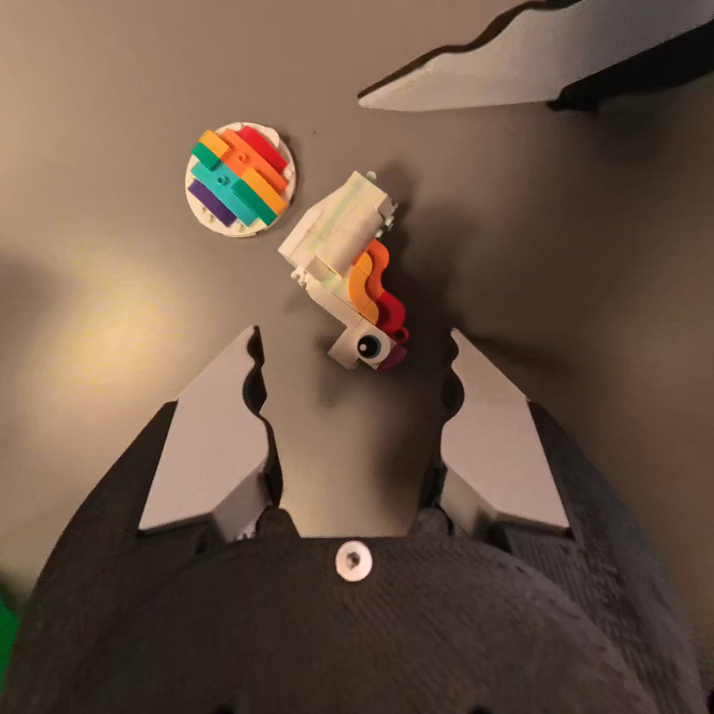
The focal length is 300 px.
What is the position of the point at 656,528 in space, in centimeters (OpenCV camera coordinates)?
(14.6, 8.3, 14.6)

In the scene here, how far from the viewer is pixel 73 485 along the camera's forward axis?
17.6 cm

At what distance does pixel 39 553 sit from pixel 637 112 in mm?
409

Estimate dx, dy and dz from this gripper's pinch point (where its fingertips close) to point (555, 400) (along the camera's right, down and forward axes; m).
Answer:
(0.101, 0.037, 0.000)

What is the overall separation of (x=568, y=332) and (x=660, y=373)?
47mm

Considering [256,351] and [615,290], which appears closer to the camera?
[256,351]

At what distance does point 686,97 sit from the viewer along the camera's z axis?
0.492 ft

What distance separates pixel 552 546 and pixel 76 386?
0.778ft

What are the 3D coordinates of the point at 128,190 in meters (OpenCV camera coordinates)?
(-0.135, -0.099, 0.177)

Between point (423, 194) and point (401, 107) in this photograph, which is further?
point (423, 194)

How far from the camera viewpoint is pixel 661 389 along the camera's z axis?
0.148 meters

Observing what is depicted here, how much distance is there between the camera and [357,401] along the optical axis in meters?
0.162

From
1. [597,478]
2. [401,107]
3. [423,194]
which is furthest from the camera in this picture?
[423,194]

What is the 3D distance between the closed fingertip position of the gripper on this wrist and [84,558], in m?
0.121

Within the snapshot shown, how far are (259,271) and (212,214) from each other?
41 millimetres

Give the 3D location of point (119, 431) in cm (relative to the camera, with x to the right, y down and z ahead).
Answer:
(-13.8, 4.3, 17.4)

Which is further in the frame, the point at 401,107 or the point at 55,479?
the point at 55,479

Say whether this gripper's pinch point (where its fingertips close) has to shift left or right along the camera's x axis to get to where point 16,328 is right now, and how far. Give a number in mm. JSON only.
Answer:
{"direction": "left", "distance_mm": 207}

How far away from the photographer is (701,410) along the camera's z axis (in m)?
0.146

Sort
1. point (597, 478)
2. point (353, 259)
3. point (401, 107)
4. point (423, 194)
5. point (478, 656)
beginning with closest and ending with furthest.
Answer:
point (478, 656) → point (597, 478) → point (401, 107) → point (353, 259) → point (423, 194)

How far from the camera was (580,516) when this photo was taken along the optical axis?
2.39 inches

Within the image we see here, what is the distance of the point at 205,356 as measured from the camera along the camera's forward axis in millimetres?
171

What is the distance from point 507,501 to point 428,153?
172 mm

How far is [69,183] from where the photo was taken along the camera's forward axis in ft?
0.594

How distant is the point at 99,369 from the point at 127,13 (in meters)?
0.214

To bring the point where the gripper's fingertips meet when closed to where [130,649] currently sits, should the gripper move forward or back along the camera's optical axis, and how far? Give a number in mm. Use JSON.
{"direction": "back", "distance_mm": 111}

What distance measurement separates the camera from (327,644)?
0.041 metres
